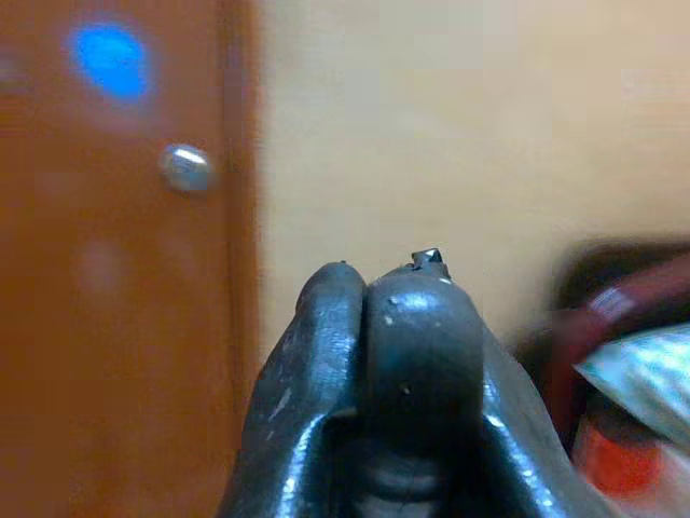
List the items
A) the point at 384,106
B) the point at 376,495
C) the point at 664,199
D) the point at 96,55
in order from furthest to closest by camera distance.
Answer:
the point at 664,199 > the point at 384,106 > the point at 96,55 > the point at 376,495

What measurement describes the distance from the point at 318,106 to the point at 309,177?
0.095 metres

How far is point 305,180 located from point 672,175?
0.715 metres

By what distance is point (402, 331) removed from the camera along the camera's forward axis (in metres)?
0.060

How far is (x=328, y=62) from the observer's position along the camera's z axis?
1.868 ft

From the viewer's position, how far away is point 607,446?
61.9 cm

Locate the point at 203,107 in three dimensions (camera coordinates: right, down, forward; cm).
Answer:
(-18.0, -18.5, 55.0)

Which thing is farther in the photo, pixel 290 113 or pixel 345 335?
pixel 290 113

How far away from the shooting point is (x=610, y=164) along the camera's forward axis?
0.807 metres

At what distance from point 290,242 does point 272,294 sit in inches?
3.23

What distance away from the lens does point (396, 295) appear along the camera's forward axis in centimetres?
6.3

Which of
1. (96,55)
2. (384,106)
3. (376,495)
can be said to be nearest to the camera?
(376,495)

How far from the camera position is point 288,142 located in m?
0.585

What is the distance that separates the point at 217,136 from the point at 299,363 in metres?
0.550

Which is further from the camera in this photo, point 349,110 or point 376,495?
point 349,110

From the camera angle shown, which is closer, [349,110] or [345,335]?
[345,335]

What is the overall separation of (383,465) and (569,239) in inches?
33.94

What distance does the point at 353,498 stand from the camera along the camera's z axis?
6.0 cm

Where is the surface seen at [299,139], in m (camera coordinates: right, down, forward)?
(-0.063, -0.153, 0.586)

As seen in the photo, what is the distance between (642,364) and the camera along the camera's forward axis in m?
0.599

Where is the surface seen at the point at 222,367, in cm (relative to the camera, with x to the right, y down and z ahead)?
(-18.6, 17.0, 65.7)

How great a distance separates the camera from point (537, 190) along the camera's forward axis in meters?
0.784

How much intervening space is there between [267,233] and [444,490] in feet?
1.871
